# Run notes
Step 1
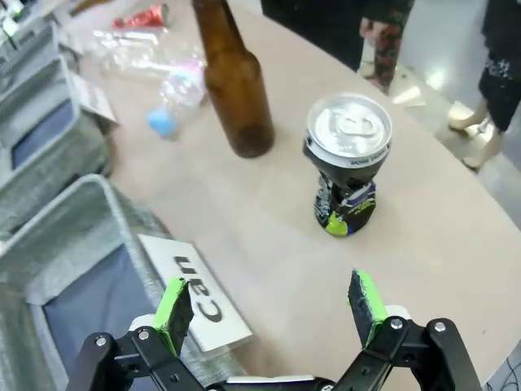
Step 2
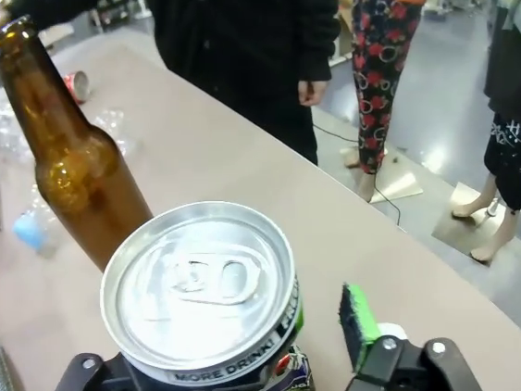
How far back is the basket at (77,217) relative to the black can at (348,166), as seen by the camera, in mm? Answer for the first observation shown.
The depth gap between the black can at (348,166) and the farther basket at (77,217) is 105 mm.
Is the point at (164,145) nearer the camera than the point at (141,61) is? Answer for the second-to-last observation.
Yes.
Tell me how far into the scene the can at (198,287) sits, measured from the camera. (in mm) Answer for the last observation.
The range from the camera to the can at (198,287) is 89 mm.
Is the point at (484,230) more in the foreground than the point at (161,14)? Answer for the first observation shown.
Yes.
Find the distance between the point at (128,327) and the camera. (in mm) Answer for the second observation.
Seen from the camera, the point at (128,327) lies at a depth of 84 mm.
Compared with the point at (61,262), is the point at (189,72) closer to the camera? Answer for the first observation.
No.
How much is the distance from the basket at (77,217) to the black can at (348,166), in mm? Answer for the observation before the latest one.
The 3D distance between the basket at (77,217) and the black can at (348,166) comes to 272 mm.
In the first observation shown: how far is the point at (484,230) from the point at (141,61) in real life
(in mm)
The distance separating the point at (141,61) and the point at (484,230) is roughly 571 mm.
